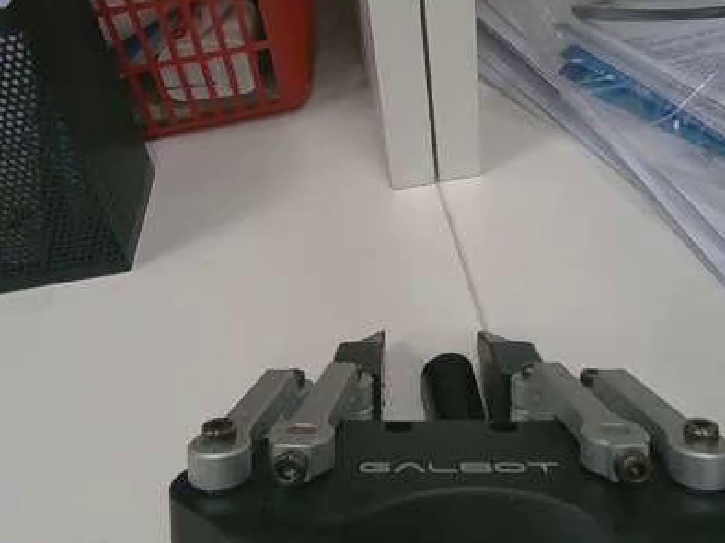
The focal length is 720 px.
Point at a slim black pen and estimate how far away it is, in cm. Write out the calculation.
Pixel: (449, 381)
Endpoints: (422, 387), (477, 387)
Size in the image = 477 − 422 = 55 px
Actual size ≈ 1.6 cm
Depth = focal length × actual size / size in the image = 720 × 1.6 / 55 = 20.9 cm
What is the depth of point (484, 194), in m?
0.293
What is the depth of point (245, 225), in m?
0.293
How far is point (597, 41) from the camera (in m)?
0.305
